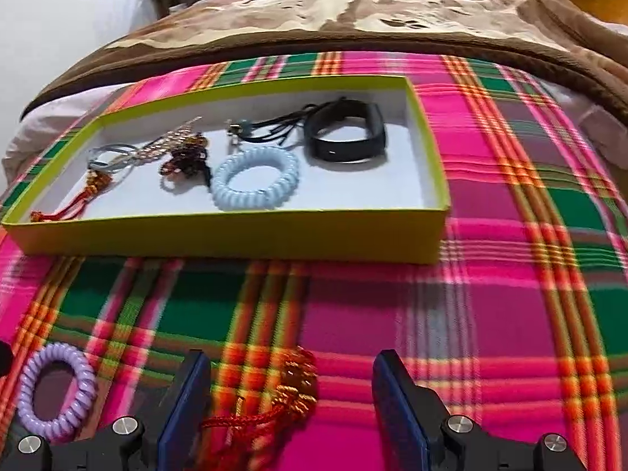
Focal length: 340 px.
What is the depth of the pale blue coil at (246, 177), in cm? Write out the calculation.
Real size ≈ 5.1 cm
Edge pixels: (212, 179), (299, 176)
Size in pixels = sqrt((299 - 212)^2 + (179 - 176)^2) = 87 px
Distance = focal length * real size / size in pixels = 340 * 5.1 / 87 = 19.9 cm
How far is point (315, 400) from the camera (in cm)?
11.9
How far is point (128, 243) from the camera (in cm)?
16.9
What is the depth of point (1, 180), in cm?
106.0
